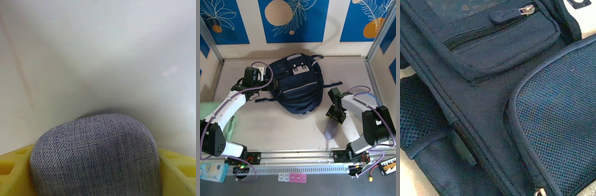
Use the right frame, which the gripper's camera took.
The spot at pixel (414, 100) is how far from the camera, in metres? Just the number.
0.227
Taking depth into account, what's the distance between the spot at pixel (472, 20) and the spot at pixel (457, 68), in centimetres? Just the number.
5.8
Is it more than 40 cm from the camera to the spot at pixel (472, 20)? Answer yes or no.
No.
